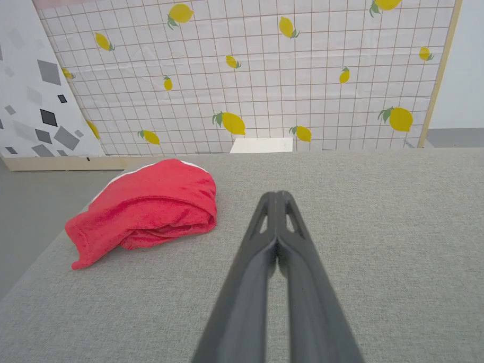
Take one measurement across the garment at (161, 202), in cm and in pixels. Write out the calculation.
True span: about 17.5 cm
Edge pixels: (66, 230), (215, 187)
Span in pixels = sqrt((215 - 66)^2 + (230 - 187)^2) = 155 px
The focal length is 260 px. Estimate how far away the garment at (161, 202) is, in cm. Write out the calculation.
Depth = focal length * true span / span in pixels = 260 * 17.5 / 155 = 29.4 cm
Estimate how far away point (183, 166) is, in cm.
33.3
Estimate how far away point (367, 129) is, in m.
0.913
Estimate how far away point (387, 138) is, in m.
0.926
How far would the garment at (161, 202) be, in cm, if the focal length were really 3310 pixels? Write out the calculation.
Depth = focal length * true span / span in pixels = 3310 * 17.5 / 155 = 373.7 cm
